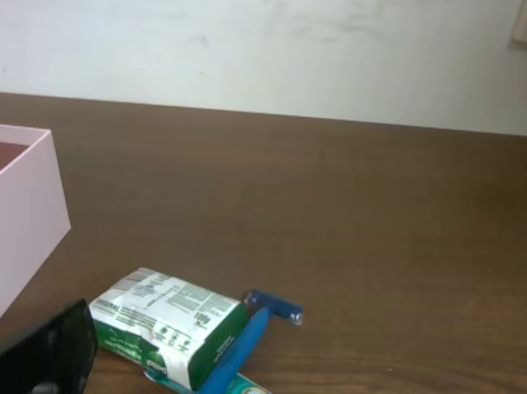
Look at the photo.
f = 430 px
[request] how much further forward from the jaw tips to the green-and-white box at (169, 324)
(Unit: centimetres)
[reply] ~11.5 centimeters.
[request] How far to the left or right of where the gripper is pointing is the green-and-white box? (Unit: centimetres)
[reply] 7.6 centimeters to the left.
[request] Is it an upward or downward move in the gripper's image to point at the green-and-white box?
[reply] Down.
